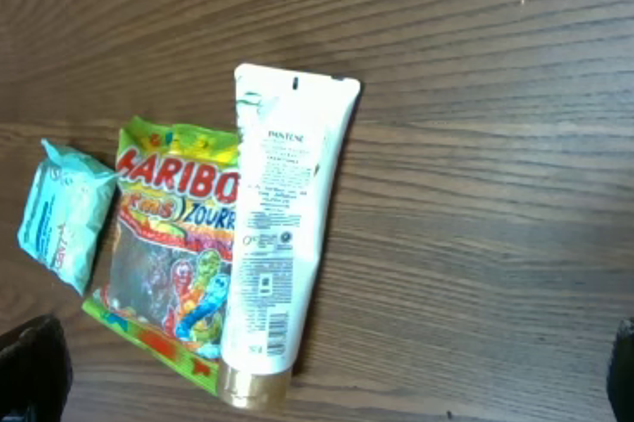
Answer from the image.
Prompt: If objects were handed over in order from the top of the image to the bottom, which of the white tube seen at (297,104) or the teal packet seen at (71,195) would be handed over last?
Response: the teal packet

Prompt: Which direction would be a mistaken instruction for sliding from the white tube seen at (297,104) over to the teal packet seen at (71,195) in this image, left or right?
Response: right

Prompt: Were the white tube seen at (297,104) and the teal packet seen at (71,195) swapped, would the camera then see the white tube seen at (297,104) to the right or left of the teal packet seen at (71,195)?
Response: left

